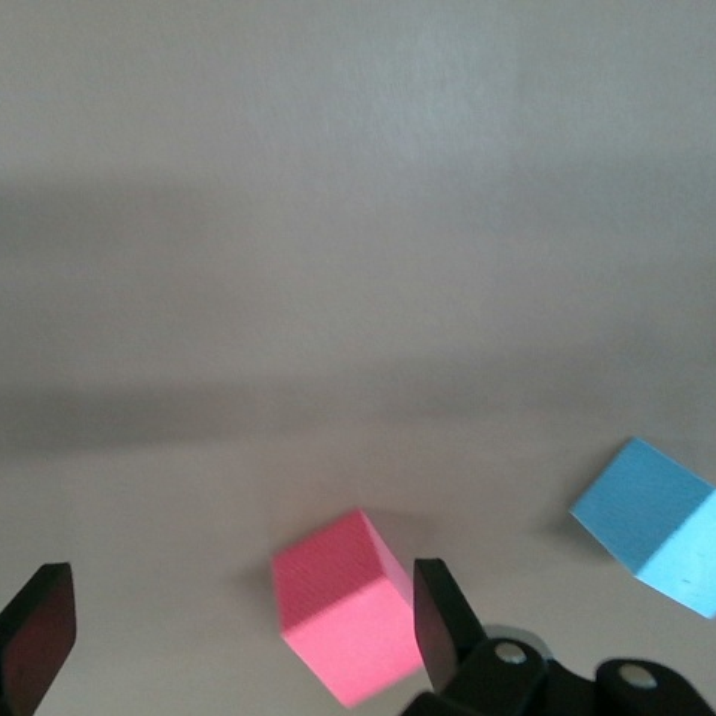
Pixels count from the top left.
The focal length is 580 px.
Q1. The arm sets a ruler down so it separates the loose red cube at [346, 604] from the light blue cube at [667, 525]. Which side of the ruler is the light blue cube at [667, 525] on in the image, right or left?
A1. right

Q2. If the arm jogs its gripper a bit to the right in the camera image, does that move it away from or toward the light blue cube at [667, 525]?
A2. toward

